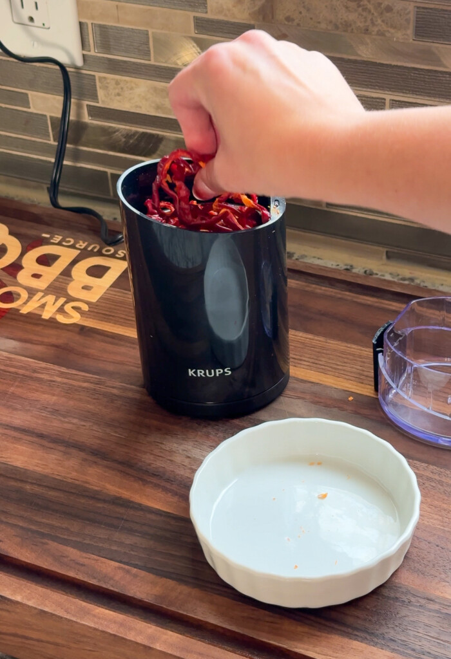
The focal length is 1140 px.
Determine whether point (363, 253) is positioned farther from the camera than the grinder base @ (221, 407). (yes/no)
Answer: Yes
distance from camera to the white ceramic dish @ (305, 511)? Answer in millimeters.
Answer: ~625 mm
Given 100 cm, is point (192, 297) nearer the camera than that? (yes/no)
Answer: Yes
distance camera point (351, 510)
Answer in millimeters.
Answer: ~625 mm
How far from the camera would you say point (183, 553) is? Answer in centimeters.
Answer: ~61.0 cm
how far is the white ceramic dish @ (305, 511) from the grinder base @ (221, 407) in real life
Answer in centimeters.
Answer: ~8.9 cm
